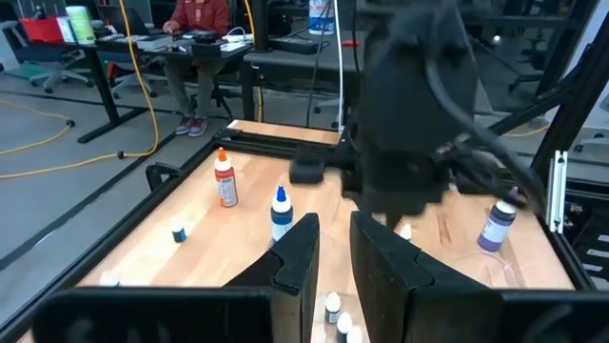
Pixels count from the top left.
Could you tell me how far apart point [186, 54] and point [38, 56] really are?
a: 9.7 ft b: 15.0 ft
a
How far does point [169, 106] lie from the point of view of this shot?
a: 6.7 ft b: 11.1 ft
b
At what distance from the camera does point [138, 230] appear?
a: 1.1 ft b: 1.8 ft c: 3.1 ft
b
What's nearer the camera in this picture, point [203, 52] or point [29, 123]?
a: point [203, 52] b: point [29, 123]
a
